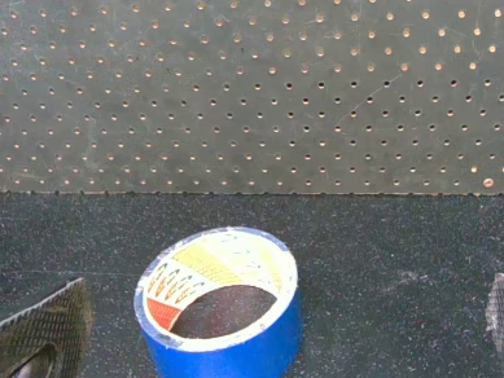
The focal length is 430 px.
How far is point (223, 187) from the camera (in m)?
0.391
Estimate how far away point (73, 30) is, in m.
0.337
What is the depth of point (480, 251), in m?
0.313
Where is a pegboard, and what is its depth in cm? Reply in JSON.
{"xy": [406, 53], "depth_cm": 31.8}
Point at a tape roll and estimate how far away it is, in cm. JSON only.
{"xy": [217, 293], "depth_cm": 29.6}
